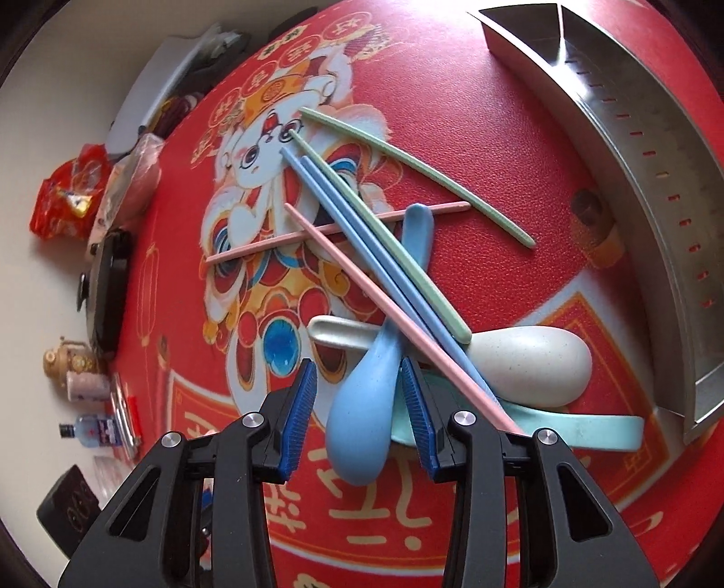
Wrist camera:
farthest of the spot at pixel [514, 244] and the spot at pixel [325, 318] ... spot at pixel [325, 318]
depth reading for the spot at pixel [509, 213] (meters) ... 0.124
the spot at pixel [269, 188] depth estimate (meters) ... 0.214
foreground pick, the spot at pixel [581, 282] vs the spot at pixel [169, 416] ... spot at pixel [581, 282]
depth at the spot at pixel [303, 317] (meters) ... 0.175
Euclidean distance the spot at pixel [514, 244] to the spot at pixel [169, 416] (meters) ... 0.369
